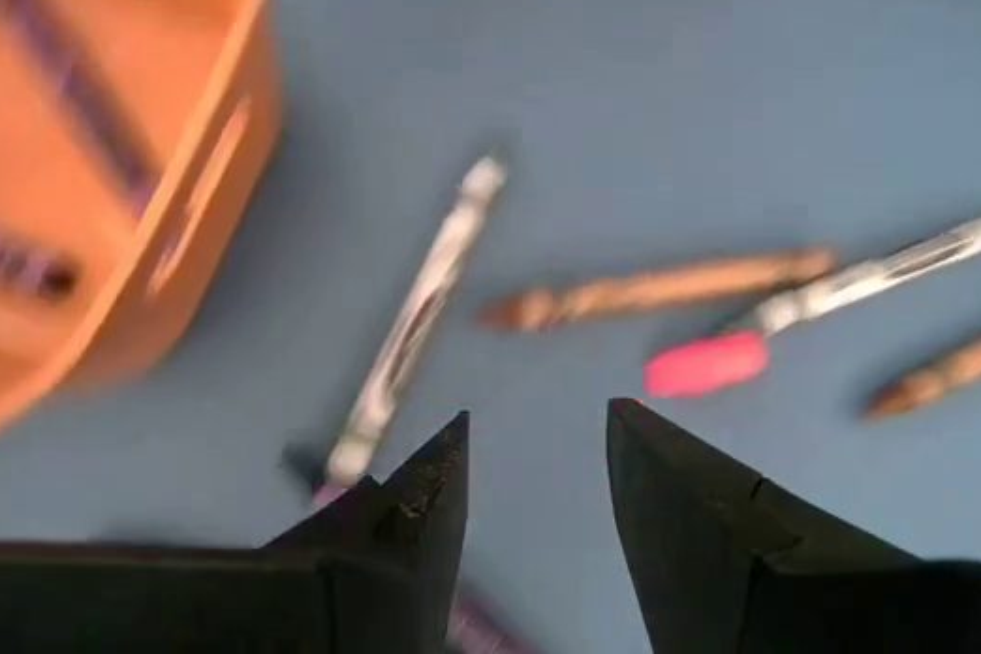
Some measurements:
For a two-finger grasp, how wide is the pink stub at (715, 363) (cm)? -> 1.3 centimeters, roughly.
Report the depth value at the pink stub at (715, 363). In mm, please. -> 145 millimeters, roughly.
